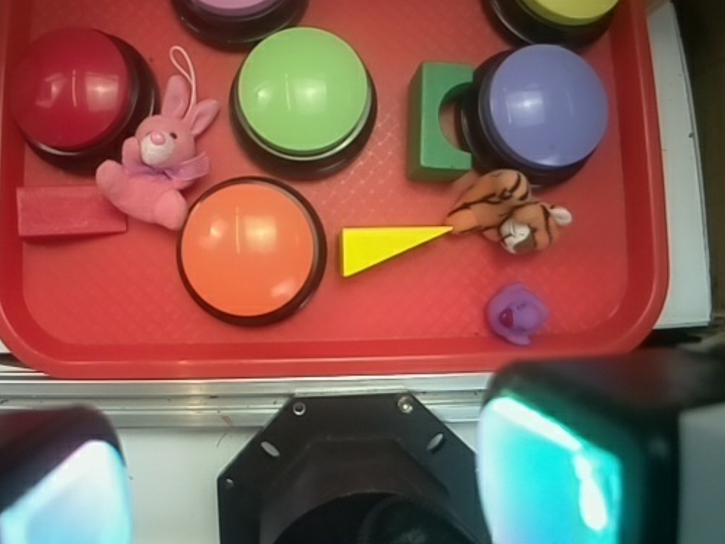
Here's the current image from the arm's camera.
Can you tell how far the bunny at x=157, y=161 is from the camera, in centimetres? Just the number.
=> 23.9
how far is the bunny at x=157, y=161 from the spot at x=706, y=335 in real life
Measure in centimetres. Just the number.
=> 35.2
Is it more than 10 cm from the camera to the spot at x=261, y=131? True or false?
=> true
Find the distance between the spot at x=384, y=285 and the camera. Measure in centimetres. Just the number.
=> 28.3
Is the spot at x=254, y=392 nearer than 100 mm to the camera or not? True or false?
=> false
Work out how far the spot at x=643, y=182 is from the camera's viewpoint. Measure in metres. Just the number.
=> 0.298
